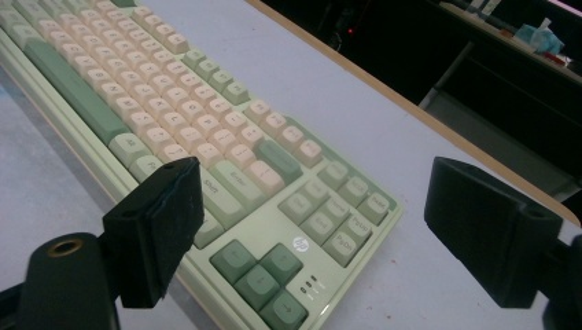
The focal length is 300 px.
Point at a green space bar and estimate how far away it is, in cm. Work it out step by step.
Location: (89, 106)
Opposite edges: (64, 99), (84, 82)
Span in pixels = √((84 − 64)² + (99 − 82)²) = 26 px
Physical span ≈ 1.8 cm
Depth = focal length × physical span / span in pixels = 300 × 1.8 / 26 = 20.8 cm
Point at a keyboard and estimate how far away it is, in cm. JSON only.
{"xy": [142, 103], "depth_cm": 22.1}
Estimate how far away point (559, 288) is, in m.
0.062
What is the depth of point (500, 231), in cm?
7.1
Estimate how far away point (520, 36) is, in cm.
106.0
